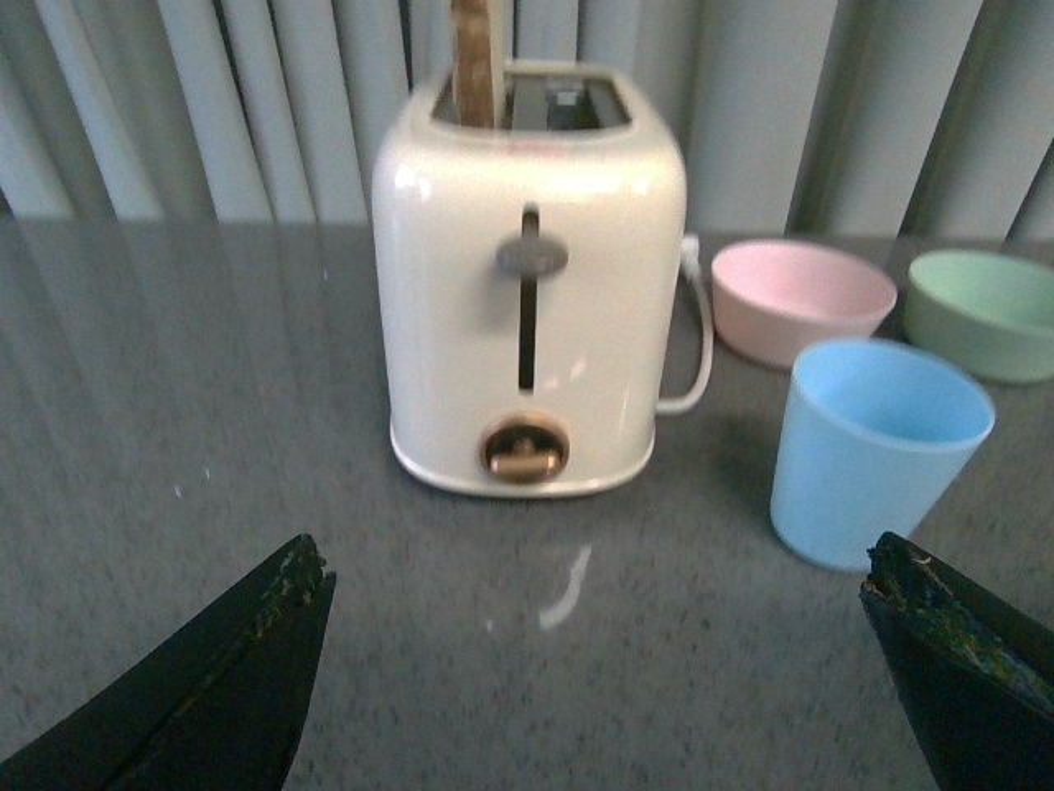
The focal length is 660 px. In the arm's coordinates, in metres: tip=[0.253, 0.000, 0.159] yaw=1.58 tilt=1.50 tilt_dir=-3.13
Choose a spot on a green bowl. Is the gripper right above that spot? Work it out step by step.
Green bowl: pixel (964, 325)
Spot straight below the gripper: below the image
Error right in the image ≈ 0.266 m
Error up in the image ≈ 0.288 m
Image right, in the arm's axes = (cos(yaw), sin(yaw)) = (cos(1.58), sin(1.58)) = (-0.009, 1.000)
Image up, in the arm's axes = (-sin(yaw), cos(yaw)) = (-1.000, -0.009)
Move = error right × image right + error up × image up = 0.266 × (-0.009, 1.000) + 0.288 × (-1.000, -0.009) = (-0.290, 0.263) m
New position = tip + move = (0.253, 0.000) + (-0.290, 0.263) = (-0.037, 0.263) m
Length of the move = √((-0.290)² + 0.263²) = 0.391 m
Lined up (within 0.02 m)? 0.391 ≥ 0.02, so no
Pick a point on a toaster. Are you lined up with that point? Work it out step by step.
Toaster: pixel (529, 234)
Spot straight below the gripper: below the image
Error right in the image ≈ -0.008 m
Error up in the image ≈ 0.147 m
Image right, in the arm's axes = (cos(yaw), sin(yaw)) = (cos(1.58), sin(1.58)) = (-0.009, 1.000)
Image up, in the arm's axes = (-sin(yaw), cos(yaw)) = (-1.000, -0.009)
Move = error right × image right + error up × image up = -0.008 × (-0.009, 1.000) + 0.147 × (-1.000, -0.009) = (-0.147, -0.009) m
New position = tip + move = (0.253, 0.000) + (-0.147, -0.009) = (0.106, -0.009) m
Length of the move = √((-0.147)² + (-0.009)²) = 0.147 m
Lined up (within 0.02 m)? 0.147 ≥ 0.02, so no
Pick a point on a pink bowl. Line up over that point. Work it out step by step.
Pink bowl: pixel (784, 295)
Spot straight below the gripper: below the image
Error right in the image ≈ 0.187 m
Error up in the image ≈ 0.373 m
Image right, in the arm's axes = (cos(yaw), sin(yaw)) = (cos(1.58), sin(1.58)) = (-0.009, 1.000)
Image up, in the arm's axes = (-sin(yaw), cos(yaw)) = (-1.000, -0.009)
Move = error right × image right + error up × image up = 0.187 × (-0.009, 1.000) + 0.373 × (-1.000, -0.009) = (-0.375, 0.184) m
New position = tip + move = (0.253, 0.000) + (-0.375, 0.184) = (-0.122, 0.184) m
Length of the move = √((-0.375)² + 0.184²) = 0.418 m
Lined up already (within 0.02 m)? 0.418 ≥ 0.02, so no
